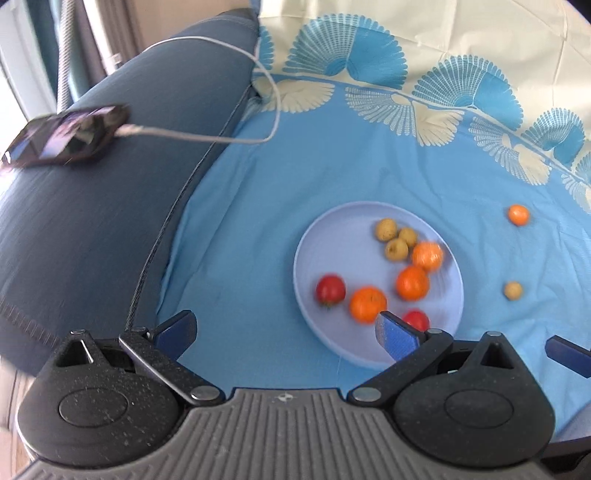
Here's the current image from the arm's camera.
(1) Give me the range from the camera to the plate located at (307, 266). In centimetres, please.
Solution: Depth: 28.2 centimetres.
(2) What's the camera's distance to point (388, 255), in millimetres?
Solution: Roughly 292 millimetres.
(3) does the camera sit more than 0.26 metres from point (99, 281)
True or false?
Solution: False
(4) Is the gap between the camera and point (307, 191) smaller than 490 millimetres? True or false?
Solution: True
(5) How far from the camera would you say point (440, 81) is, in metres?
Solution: 0.429 metres or so.
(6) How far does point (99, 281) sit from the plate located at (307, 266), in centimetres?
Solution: Just about 19.8 centimetres.
